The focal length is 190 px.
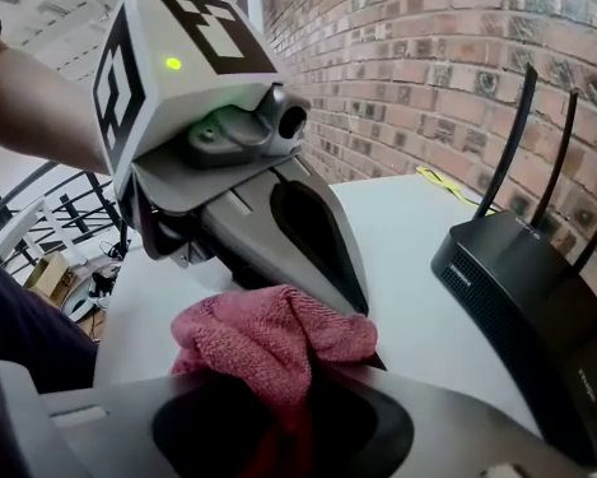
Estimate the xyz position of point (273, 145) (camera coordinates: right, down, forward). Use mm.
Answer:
(-13, -50, 99)

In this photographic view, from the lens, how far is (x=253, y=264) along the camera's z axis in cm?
7.7

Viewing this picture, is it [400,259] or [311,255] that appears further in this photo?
[400,259]

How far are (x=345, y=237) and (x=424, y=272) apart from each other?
11.0 centimetres

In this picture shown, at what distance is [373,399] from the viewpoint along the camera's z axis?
5.0 cm

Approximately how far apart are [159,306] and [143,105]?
0.16 m

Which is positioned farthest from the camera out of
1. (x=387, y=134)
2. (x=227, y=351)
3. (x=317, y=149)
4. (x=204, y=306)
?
(x=317, y=149)

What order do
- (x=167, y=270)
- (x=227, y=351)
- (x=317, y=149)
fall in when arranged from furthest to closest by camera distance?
(x=317, y=149) > (x=167, y=270) > (x=227, y=351)

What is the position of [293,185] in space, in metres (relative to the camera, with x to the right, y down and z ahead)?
(-0.003, -0.031, 0.109)

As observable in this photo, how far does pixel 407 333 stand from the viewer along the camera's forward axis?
0.12 m

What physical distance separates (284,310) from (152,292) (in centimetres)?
15.0

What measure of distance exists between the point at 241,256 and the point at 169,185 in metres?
0.04

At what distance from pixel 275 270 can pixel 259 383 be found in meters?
0.05

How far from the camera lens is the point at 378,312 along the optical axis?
0.453 ft

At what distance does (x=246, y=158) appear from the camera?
0.285 ft

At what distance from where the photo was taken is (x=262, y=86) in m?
0.08

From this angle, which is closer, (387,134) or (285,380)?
(285,380)

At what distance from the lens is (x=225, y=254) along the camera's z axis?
8.7 cm

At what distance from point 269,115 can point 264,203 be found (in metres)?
0.04

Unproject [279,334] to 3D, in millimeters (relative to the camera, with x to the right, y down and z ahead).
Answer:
(-9, 45, 83)

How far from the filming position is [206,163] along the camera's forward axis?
72 mm

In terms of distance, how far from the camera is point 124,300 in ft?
0.48

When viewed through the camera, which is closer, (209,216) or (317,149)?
(209,216)
